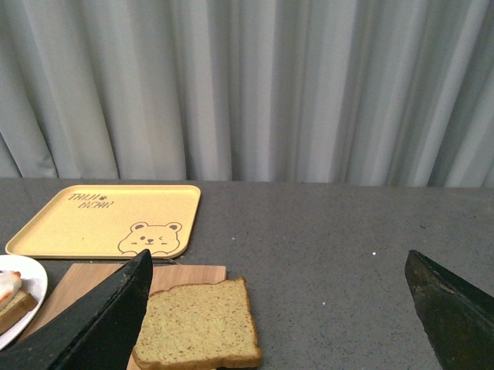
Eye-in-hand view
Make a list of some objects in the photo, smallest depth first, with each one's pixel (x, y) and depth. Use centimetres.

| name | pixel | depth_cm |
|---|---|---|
| toasted bread slice | [201, 326] | 36.8 |
| sandwich | [15, 302] | 37.9 |
| white plate | [33, 275] | 43.7 |
| wooden cutting board | [80, 278] | 45.1 |
| yellow tray | [80, 221] | 59.2 |
| gray curtain | [373, 92] | 65.5 |

